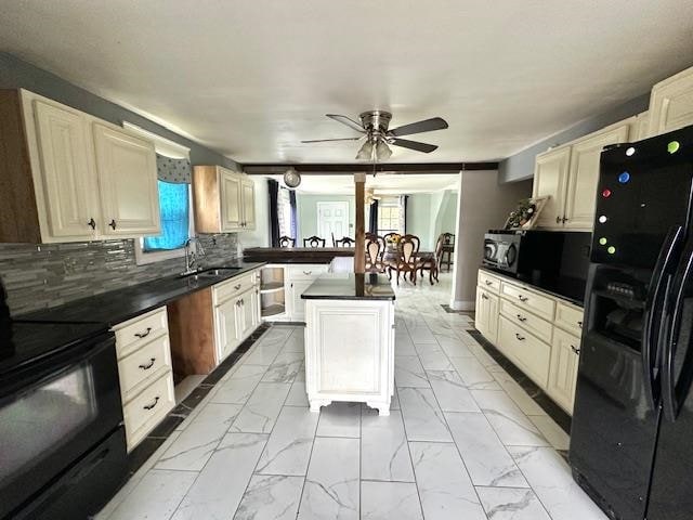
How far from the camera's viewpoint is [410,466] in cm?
169

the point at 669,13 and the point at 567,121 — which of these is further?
the point at 567,121

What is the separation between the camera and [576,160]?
2469 mm

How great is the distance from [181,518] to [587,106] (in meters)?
3.76

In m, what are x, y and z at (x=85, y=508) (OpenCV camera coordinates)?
(-1.17, 1.11, 1.30)

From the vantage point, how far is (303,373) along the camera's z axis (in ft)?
9.03

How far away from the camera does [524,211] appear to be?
3.05m

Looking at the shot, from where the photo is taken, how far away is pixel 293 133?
119 inches

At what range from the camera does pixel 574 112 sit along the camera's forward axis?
7.96 feet

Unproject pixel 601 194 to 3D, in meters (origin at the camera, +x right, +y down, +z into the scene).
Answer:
(1.23, -0.32, 1.40)

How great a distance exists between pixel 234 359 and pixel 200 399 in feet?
2.28

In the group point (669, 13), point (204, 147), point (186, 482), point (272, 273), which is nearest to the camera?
point (669, 13)

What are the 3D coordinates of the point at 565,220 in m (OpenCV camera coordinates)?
(1.96, -0.35, 2.59)

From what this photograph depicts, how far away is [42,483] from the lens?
1143mm

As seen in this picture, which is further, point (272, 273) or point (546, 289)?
point (272, 273)

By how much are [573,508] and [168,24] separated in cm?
302

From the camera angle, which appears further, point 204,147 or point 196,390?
point 204,147

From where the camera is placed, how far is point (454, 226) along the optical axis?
8852 mm

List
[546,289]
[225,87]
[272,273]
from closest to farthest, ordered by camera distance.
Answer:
[225,87] < [546,289] < [272,273]

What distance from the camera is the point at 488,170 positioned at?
14.3 ft

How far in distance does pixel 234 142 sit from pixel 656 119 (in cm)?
354

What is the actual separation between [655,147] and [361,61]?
1439 millimetres

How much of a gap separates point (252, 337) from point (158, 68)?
2.85 m
